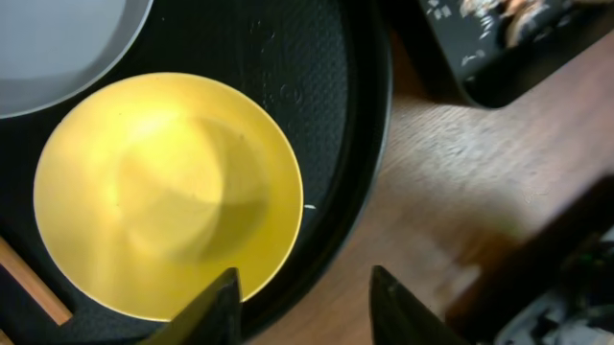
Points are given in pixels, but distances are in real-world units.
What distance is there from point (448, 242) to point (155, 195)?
21.0 cm

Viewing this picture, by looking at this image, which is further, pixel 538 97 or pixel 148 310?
pixel 538 97

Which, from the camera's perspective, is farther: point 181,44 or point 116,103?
point 181,44

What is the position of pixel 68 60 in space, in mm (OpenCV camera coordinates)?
(-133, -62, 171)

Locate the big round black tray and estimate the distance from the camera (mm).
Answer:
(326, 86), 203 mm

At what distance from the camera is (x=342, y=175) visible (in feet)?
0.689

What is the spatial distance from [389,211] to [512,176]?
10.7cm

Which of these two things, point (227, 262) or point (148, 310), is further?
point (227, 262)

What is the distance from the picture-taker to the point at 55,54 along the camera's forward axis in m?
0.170

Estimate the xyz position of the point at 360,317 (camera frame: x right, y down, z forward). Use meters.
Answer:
(0.039, 0.107, 0.230)

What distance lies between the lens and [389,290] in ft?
0.248

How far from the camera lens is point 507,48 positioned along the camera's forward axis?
0.751 ft

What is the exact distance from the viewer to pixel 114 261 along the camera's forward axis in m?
0.158

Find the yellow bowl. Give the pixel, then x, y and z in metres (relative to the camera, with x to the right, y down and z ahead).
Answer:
[164,192], at (-0.086, 0.011, 0.186)

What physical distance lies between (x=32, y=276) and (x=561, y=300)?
35.1 cm

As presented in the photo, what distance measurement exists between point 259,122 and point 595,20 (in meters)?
0.262

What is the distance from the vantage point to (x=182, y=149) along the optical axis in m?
0.186

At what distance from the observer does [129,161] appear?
0.176 m

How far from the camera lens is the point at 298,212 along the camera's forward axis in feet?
0.521
